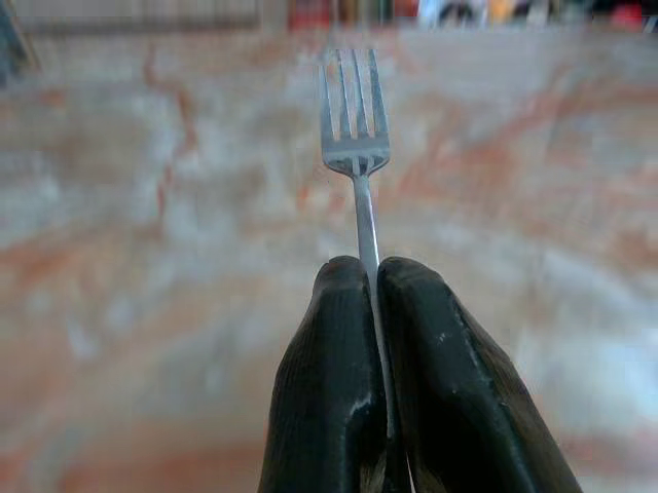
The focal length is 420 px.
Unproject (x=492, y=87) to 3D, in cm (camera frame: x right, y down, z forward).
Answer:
(17.9, -16.7, 44.9)

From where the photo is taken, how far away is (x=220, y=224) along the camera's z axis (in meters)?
0.259

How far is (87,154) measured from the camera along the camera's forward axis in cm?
35.1

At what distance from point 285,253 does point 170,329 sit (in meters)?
0.073

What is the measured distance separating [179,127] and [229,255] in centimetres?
20.8

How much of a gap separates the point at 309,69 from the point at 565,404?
48.1cm

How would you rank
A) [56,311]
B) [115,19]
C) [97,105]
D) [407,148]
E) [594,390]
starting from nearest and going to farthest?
[594,390], [56,311], [407,148], [97,105], [115,19]

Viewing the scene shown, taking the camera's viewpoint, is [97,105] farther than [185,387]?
Yes

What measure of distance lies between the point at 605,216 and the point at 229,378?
0.236 metres

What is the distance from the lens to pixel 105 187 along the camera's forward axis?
30.2 cm

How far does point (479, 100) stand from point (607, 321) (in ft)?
0.968

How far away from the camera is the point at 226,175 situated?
0.310 metres

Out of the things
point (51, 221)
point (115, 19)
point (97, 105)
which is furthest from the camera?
point (115, 19)

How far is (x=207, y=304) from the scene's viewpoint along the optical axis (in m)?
0.204

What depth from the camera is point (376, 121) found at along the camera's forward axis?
143 mm

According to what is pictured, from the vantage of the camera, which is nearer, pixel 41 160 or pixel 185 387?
pixel 185 387

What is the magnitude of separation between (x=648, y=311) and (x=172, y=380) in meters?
0.214

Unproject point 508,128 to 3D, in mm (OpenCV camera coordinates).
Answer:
(158, -98, 361)

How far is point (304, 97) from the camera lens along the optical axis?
1.455ft

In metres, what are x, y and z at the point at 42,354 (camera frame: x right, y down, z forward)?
(-0.127, 0.051, 0.185)

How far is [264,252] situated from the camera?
0.235m

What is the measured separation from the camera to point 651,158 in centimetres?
30.9

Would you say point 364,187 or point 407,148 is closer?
point 364,187
